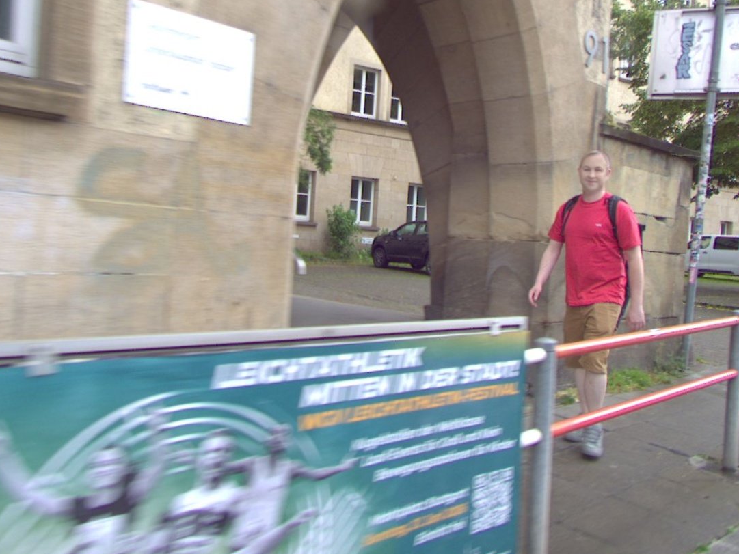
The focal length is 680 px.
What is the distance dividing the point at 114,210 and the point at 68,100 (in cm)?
50

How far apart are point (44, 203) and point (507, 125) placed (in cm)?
385

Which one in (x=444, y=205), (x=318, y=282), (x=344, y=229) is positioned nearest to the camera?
(x=444, y=205)

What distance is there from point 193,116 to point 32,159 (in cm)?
78

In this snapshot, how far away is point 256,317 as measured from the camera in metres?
5.52

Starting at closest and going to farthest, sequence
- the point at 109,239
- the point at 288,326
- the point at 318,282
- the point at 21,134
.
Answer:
the point at 21,134, the point at 109,239, the point at 288,326, the point at 318,282

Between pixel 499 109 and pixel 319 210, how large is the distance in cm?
1813

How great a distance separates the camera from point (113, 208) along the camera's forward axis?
292 centimetres

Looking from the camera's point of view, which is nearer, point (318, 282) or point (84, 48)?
point (84, 48)

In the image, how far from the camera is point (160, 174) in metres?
3.08

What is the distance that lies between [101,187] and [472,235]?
3.76 m

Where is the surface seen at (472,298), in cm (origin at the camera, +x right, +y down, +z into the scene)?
(89, 18, 601)

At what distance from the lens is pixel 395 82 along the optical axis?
6882mm

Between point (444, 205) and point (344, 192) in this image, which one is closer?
point (444, 205)

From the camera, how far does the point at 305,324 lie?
17.4 feet

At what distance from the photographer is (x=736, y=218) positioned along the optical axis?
3783cm

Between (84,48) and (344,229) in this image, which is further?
(344,229)

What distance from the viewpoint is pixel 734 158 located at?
737 inches

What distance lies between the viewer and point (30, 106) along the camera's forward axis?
102 inches

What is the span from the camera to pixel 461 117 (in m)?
6.07

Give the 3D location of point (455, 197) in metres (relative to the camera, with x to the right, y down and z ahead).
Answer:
(0.77, -0.69, 6.12)

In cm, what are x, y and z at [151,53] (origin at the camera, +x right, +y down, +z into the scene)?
(-100, -98, 299)

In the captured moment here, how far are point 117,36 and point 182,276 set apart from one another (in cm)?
109
